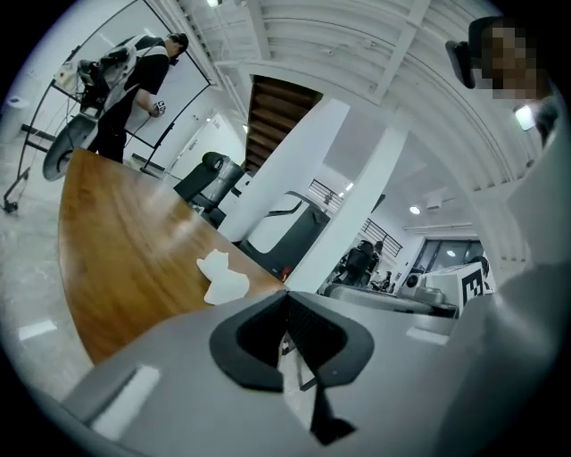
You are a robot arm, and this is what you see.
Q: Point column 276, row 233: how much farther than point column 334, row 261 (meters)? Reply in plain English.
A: Roughly 0.53 meters farther from the camera.
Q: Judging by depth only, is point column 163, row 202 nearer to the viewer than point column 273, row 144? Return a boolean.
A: true
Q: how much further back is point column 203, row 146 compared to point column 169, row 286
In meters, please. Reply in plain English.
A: About 2.77 meters.
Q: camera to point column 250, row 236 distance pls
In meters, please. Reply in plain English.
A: That's 1.63 meters.
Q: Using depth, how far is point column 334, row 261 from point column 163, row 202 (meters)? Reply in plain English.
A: Approximately 1.09 meters.
